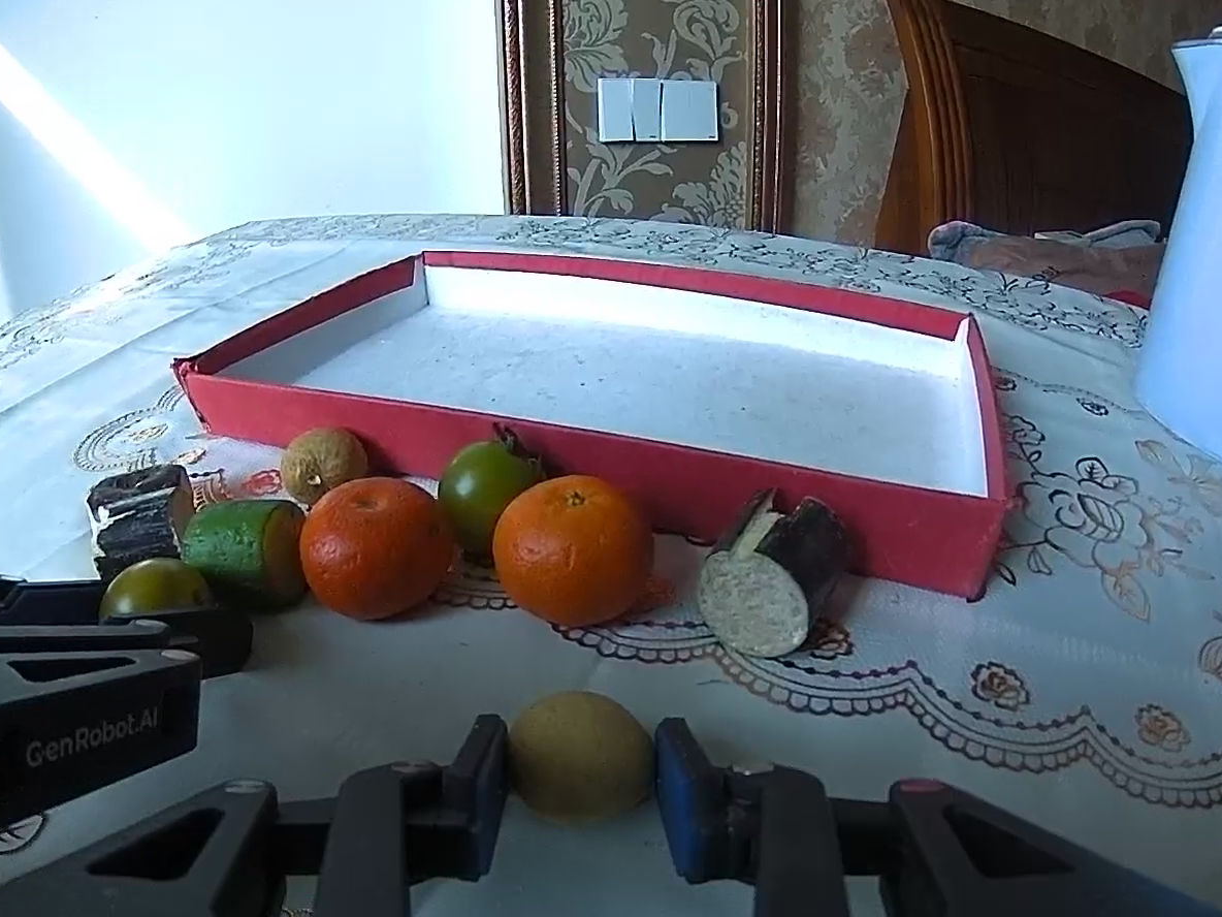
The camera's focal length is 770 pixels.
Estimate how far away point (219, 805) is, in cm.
7.8
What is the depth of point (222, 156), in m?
0.836
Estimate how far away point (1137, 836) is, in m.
0.138
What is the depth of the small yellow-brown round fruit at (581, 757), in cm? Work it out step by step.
Actual size ≈ 2.4 cm
Opposite edges: (581, 691), (581, 821)
Size in the image = 821 − 691 = 130 px
Distance from the camera = focal length × actual size / size in the image = 770 × 2.4 / 130 = 14.2 cm
